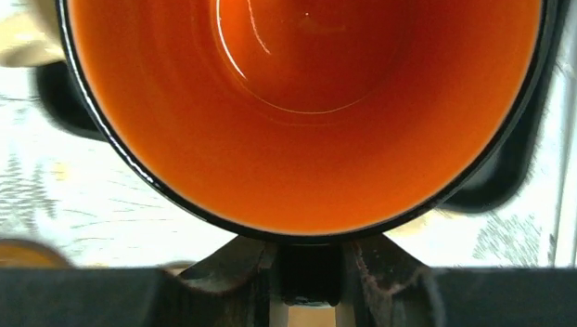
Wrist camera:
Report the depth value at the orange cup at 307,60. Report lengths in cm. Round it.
Its depth is about 14 cm.
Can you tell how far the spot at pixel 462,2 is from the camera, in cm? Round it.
Its depth is about 10 cm.
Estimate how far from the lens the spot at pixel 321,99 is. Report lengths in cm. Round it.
15 cm or so.
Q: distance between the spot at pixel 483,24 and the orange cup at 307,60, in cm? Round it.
Approximately 7 cm.
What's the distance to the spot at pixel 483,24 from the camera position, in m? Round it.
About 0.09 m.
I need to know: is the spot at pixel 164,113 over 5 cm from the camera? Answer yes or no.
yes
